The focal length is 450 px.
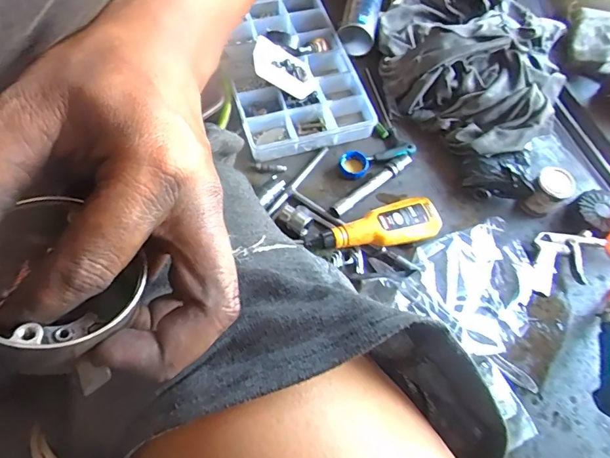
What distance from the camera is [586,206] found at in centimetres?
65.8

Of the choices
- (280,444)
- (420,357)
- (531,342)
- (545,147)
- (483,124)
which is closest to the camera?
(280,444)

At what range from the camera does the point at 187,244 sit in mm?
163

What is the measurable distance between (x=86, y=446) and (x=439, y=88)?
2.093 ft

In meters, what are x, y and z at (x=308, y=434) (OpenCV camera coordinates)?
(0.002, 0.087, 0.189)

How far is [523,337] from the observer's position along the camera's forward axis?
0.58m

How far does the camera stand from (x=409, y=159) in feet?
2.17

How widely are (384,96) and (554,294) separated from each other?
0.39m

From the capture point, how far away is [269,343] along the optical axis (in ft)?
0.68

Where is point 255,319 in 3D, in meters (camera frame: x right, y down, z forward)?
(-0.023, 0.043, 0.211)

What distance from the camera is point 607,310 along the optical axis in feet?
1.97

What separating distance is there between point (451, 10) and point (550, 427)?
0.66 meters

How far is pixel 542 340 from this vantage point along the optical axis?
0.59 metres

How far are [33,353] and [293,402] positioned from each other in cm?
10.4

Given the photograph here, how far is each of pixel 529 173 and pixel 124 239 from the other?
0.63 m

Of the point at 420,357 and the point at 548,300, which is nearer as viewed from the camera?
the point at 420,357

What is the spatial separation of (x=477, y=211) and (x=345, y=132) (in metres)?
0.23

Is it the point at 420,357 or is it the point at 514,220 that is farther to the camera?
the point at 514,220

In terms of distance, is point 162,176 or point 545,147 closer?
point 162,176

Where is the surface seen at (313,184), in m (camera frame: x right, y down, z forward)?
(0.013, -0.067, 0.662)

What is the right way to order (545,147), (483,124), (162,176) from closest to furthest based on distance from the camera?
(162,176) → (483,124) → (545,147)

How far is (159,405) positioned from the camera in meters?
0.20

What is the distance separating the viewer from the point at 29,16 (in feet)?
0.49
